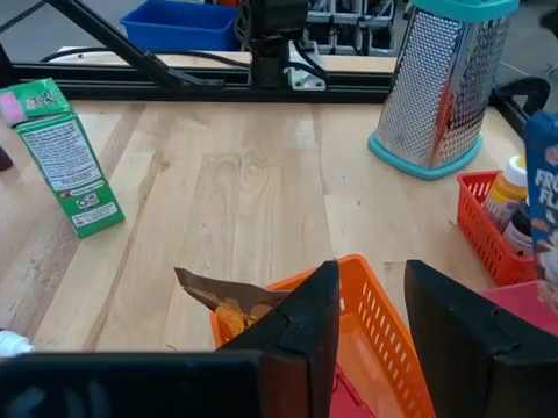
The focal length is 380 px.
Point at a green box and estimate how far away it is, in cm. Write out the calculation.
Position in the image: (38, 114)
Endpoints: (38, 168), (86, 138)
Apparent size = √((86 - 38)² + (168 - 138)²) = 57 px
True size ≈ 4.3 cm
Depth = focal length × true size / apparent size = 380 × 4.3 / 57 = 28.7 cm
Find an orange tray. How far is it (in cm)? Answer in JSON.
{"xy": [377, 359], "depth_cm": 28.2}
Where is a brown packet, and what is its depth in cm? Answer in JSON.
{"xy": [237, 301], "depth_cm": 19.2}
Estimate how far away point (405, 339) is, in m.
0.236
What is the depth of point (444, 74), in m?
0.390
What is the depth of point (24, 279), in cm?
31.5
